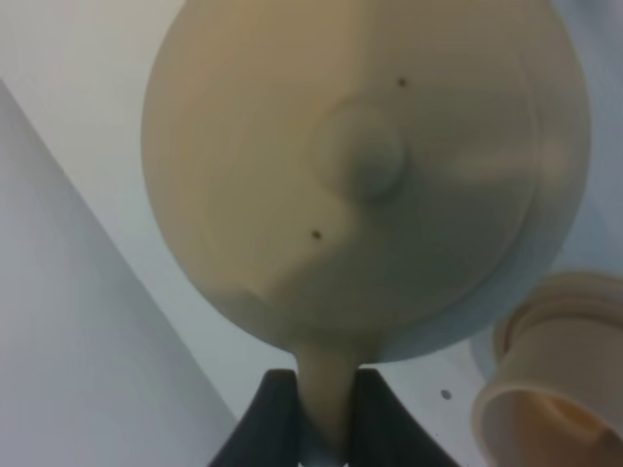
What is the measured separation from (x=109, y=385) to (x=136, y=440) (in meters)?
0.05

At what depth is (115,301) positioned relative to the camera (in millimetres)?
456

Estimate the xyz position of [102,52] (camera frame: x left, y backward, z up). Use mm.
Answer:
(117, -335, 100)

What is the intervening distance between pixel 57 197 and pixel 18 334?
100 mm

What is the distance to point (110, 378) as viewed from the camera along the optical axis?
0.45 m

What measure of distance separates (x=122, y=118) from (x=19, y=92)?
0.357 ft

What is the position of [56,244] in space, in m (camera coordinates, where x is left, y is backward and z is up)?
(0.183, -0.432, -0.010)

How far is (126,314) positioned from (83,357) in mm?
44

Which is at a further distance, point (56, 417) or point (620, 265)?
point (56, 417)

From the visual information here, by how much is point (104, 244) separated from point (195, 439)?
17.9 cm

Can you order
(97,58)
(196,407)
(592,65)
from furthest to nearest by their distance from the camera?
(196,407), (97,58), (592,65)

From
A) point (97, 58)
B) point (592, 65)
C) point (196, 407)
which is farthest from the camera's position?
point (196, 407)

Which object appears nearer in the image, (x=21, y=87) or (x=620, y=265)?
(x=620, y=265)

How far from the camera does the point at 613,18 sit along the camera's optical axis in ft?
0.55

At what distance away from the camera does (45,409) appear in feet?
1.36

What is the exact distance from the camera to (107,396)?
1.462ft

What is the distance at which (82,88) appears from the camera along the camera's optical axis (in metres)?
0.37

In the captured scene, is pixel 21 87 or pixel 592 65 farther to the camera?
pixel 21 87

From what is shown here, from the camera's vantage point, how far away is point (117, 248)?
45.5 centimetres

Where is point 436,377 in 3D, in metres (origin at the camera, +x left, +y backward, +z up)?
(-0.065, -0.308, -0.076)

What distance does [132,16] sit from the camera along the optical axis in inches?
11.82

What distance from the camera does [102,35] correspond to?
12.86 inches

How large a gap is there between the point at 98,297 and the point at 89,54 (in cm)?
18.6
